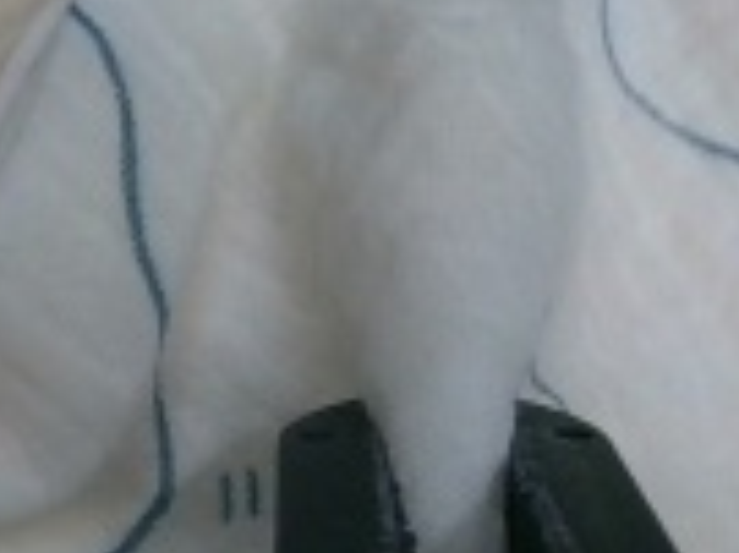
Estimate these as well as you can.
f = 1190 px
The distance of the spot at pixel x=637, y=210 from the cloth @ x=703, y=320 is about 1.3 centimeters.
The range from the camera to the cloth @ x=703, y=320 is 11.1 centimeters.
Looking through the camera, the spot at pixel x=582, y=194 is about 11.8 centimeters away.
Of the spot at pixel x=604, y=249 and the spot at pixel x=2, y=462, the camera is farther from the spot at pixel x=604, y=249.
